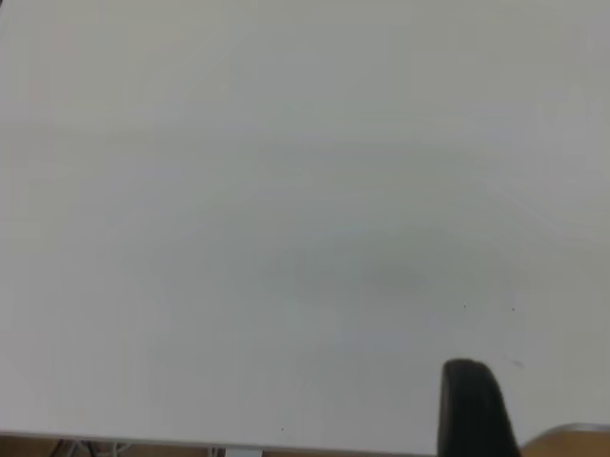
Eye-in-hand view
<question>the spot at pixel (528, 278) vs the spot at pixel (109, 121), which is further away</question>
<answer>spot at pixel (109, 121)</answer>
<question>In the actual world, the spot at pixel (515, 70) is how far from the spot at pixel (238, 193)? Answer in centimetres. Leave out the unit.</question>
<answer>22</answer>
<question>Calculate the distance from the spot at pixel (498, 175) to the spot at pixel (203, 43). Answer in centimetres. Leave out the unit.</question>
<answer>24</answer>
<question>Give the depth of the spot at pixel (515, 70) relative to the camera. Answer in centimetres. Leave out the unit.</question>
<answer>52</answer>
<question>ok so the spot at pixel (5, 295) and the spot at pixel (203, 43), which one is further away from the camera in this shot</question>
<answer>spot at pixel (203, 43)</answer>
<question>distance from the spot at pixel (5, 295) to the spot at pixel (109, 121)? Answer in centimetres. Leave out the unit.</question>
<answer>14</answer>
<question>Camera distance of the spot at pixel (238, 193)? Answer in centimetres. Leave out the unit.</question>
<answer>49</answer>
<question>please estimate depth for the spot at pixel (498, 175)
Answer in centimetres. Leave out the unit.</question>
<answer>49</answer>
